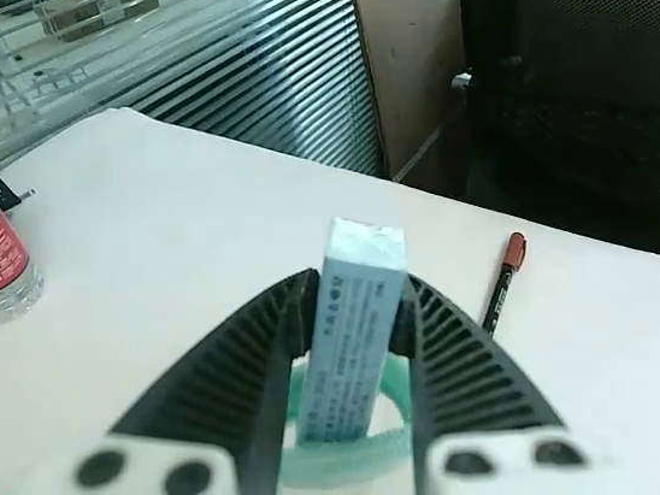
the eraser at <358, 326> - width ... 0.017 m
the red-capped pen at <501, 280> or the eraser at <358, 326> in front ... the eraser
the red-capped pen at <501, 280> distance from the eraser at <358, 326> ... 0.315 m
